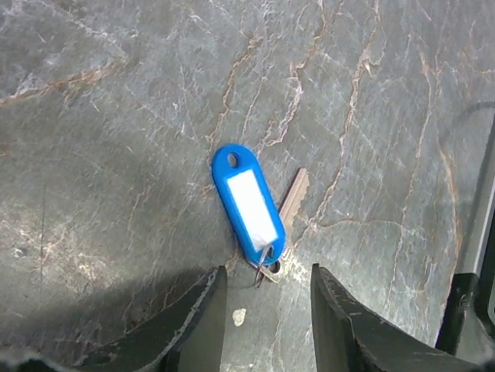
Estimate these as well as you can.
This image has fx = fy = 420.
Operator: The blade @ <295, 193> — left of the gripper or not?
Robot: No
Operator: Please report the distance between the fingertips and the key @ <248, 206>. [millimetres] Digits only.
Robot: 29
Operator: If the hand keeps moving straight where it points, how far until the fingertips are level with the blade @ <295, 193> in millimetres? Digits only.
Robot: 47
